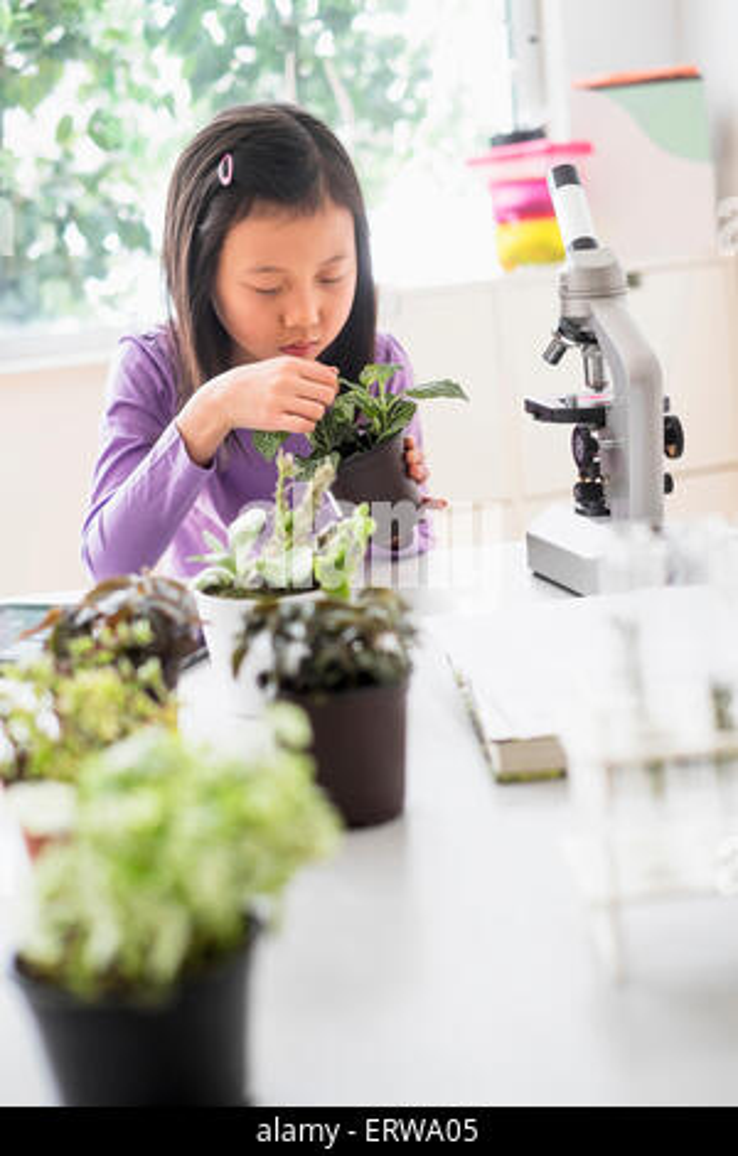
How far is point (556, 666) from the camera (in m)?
1.076
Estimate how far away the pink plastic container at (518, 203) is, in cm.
321.1
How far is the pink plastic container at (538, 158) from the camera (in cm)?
319.9
